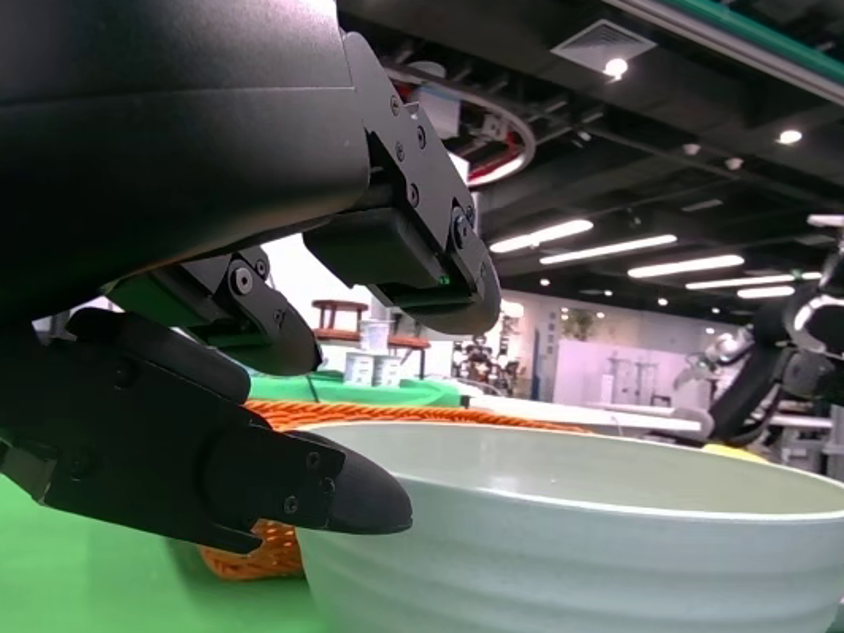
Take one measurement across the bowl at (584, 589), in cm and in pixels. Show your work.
Actual size ≈ 15.3 cm
Edge pixels: (306, 572), (836, 607)
Size in the image = sqrt((836 - 306)^2 + (607 - 572)^2) = 531 px
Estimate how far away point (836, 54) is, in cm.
415.8
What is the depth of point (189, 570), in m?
0.35
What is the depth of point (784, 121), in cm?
469.7
